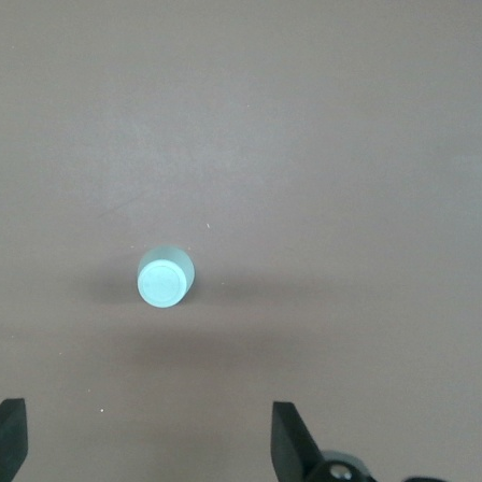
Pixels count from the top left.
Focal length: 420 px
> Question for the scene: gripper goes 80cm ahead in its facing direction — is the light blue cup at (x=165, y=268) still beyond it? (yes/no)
no
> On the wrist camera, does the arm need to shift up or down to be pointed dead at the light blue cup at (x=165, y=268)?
up
